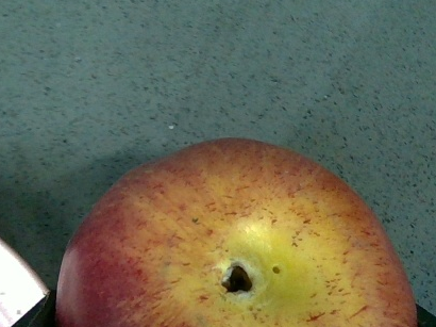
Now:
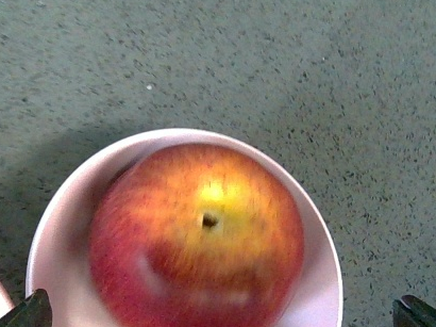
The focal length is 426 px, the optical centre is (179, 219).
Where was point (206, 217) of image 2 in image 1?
moved
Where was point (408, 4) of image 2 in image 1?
[402, 45]
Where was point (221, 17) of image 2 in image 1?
[233, 64]
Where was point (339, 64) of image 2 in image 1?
[340, 100]
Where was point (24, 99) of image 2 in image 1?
[65, 140]
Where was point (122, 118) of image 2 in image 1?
[149, 154]
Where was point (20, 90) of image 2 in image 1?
[61, 132]
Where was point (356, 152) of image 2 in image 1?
[359, 179]
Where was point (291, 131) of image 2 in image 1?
hidden
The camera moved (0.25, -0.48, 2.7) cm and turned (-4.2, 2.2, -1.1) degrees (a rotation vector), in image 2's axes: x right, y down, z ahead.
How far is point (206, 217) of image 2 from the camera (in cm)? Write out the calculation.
In image 1: it moved, so can't triangulate
Depth ≈ 13.5 cm
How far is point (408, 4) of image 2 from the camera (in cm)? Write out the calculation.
In image 1: (402, 45)
Lens distortion: small
Corrected for the turn = (402, 45) rotated by (4.2, -2.2, 1.1) degrees = (392, 16)
Disparity in x = 392 - 408 = -16 px
Pixels from centre = 392 - 179 = 213 px
Depth = (focal length × move right - pixels from centre × move ahead) / disparity = (426 × 0.25 - 213 × 2.7) / (-16) = (106.5 - 575.1) / (-16) = -468.6 / (-16) = 29.3 cm
